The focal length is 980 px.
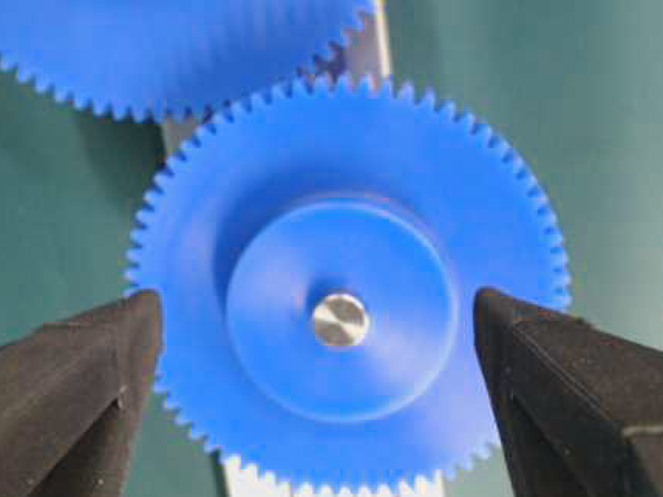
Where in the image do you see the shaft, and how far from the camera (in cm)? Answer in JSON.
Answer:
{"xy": [342, 320], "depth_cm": 21.8}

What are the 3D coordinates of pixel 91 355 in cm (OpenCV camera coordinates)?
(-3.1, 1.4, 12.7)

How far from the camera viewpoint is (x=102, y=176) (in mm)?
301

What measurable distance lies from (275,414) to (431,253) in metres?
0.06

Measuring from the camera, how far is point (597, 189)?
0.29 meters

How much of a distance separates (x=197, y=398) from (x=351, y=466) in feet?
0.14

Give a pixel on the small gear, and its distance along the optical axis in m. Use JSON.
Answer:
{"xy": [346, 289], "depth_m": 0.219}

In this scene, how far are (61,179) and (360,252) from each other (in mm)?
125

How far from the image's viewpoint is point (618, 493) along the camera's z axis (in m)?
0.10

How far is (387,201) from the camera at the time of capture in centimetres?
22.0

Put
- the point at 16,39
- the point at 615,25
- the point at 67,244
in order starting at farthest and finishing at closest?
the point at 67,244 → the point at 615,25 → the point at 16,39

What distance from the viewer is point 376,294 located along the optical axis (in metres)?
0.22

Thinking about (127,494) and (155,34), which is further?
(127,494)

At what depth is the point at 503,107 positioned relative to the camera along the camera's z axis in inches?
11.23

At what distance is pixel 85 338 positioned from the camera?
0.13m

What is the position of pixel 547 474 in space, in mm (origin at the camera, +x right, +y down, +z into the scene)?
(30, 31, 135)

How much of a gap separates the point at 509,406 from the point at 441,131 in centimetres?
8.8

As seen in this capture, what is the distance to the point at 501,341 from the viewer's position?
0.475 ft

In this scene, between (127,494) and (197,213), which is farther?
(127,494)
